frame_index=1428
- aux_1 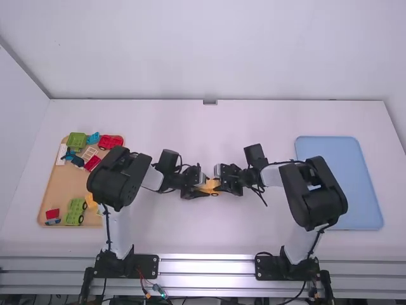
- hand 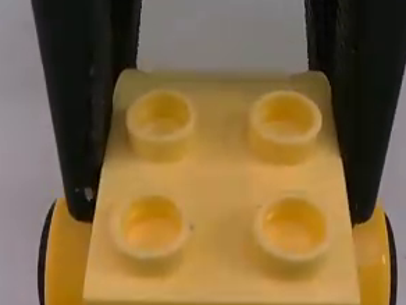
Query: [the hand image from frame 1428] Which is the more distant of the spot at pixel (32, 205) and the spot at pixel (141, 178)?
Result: The spot at pixel (32, 205), by depth.
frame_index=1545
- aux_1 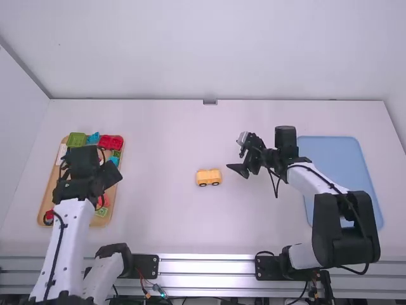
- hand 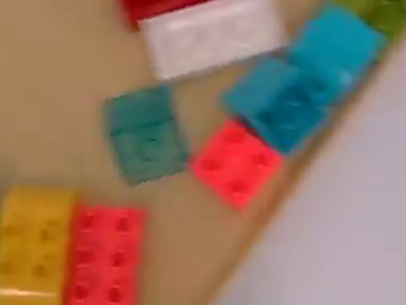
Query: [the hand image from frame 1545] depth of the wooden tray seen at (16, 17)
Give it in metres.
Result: The depth is 0.291 m.
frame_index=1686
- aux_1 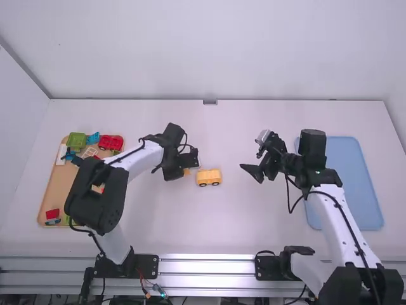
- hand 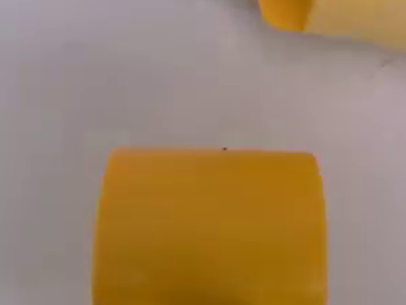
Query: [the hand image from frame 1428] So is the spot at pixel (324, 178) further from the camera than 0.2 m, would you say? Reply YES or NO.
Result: NO
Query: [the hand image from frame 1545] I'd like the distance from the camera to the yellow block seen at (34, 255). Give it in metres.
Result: Roughly 0.243 m from the viewpoint.
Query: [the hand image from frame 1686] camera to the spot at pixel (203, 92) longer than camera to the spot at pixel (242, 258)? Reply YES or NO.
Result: YES
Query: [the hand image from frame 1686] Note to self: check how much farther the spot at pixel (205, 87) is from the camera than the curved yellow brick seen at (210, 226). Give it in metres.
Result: Something like 0.049 m.
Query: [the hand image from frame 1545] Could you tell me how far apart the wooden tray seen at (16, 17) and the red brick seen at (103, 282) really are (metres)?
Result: roughly 0.146 m
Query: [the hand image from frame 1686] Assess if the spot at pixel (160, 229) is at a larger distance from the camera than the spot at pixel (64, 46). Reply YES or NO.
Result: NO
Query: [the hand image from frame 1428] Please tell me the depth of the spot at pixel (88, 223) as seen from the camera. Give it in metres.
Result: Its depth is about 0.087 m.
